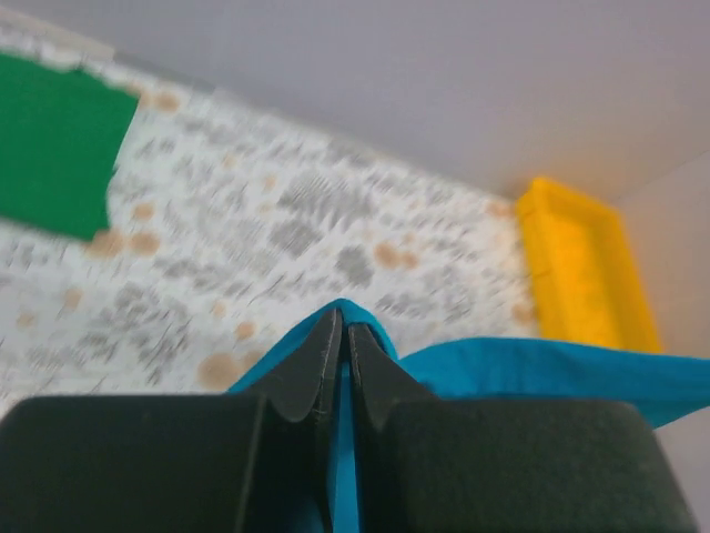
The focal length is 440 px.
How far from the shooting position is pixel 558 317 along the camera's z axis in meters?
0.691

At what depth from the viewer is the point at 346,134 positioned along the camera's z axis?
2.248 feet

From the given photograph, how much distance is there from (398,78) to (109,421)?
644 millimetres

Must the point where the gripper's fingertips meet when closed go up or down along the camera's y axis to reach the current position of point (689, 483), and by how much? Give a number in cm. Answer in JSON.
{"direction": "down", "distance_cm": 32.6}

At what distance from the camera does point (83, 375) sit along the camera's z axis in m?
0.391

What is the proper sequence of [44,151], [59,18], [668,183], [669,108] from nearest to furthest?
[44,151]
[59,18]
[669,108]
[668,183]

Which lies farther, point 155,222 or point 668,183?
point 668,183

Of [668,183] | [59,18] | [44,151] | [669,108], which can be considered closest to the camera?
[44,151]

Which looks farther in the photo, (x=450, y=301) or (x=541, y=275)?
(x=541, y=275)

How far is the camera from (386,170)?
27.49 inches

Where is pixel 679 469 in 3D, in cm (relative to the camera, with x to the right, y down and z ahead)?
(55.1, 32.8, 71.1)

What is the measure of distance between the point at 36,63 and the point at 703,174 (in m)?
1.028

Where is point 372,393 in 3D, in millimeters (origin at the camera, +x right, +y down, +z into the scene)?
(5, 22, 79)

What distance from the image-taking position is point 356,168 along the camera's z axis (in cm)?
66.6

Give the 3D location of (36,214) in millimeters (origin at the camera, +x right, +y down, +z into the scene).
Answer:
(-297, -53, 411)

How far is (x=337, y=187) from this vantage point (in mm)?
633

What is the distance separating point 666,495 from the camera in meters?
0.029

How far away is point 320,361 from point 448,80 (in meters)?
0.605

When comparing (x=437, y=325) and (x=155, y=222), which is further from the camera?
(x=437, y=325)

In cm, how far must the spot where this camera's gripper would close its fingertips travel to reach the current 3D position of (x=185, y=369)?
33.7

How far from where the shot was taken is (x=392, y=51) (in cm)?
56.6

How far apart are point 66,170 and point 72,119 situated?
6.6 centimetres

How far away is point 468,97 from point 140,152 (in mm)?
457

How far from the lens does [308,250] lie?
22.21 inches

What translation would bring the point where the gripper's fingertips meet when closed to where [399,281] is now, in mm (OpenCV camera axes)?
(77, -3, 467)

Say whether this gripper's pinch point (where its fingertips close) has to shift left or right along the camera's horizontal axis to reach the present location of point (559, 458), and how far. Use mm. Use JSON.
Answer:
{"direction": "right", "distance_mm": 16}

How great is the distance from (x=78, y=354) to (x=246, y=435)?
0.439 meters
